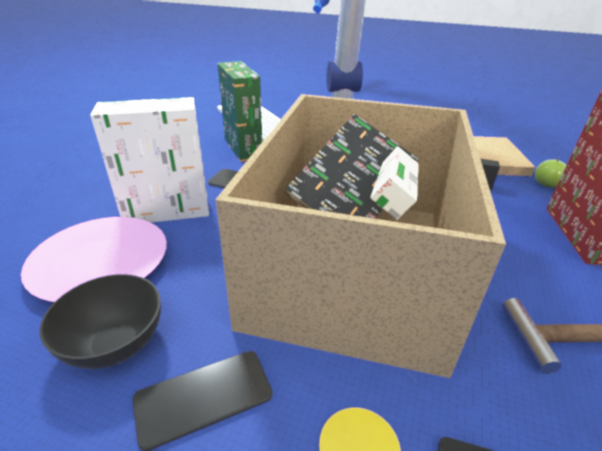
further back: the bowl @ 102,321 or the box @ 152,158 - the box
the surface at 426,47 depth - 2243 mm
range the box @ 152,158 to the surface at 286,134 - 247 mm
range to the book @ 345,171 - 639 mm
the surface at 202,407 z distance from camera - 455 mm
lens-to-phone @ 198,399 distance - 463 mm
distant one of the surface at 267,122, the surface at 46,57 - the surface at 46,57
